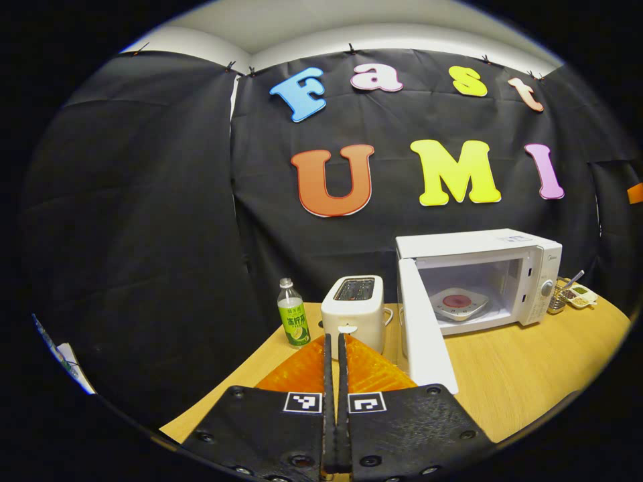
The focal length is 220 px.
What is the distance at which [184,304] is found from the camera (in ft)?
1.95

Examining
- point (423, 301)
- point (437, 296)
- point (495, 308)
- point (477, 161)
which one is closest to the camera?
point (423, 301)

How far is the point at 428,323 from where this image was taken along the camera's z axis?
0.16 m

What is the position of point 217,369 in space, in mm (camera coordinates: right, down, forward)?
(-437, 579, 636)

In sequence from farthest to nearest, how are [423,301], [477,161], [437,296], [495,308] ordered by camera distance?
[477,161], [437,296], [495,308], [423,301]

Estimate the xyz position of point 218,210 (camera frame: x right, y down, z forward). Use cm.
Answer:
(-37.7, -12.5, 70.4)

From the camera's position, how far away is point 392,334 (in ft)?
1.54

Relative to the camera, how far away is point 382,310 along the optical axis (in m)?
0.39

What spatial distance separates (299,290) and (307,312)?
164mm

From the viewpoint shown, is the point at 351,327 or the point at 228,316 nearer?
the point at 351,327

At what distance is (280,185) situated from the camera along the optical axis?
752mm

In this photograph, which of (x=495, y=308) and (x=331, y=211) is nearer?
(x=495, y=308)

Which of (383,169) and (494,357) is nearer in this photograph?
(494,357)

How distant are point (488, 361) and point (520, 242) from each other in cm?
31.5

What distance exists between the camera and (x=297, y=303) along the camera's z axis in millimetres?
445

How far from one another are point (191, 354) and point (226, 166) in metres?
0.81

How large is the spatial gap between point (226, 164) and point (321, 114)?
429 millimetres

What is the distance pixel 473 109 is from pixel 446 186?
461mm

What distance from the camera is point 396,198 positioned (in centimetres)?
70.0

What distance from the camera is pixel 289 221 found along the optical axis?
75.9 cm

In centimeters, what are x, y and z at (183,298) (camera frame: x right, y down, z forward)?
(-47.6, 21.8, 59.3)

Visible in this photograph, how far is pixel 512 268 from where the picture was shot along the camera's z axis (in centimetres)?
35.3

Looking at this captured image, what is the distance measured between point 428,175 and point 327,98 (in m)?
0.54
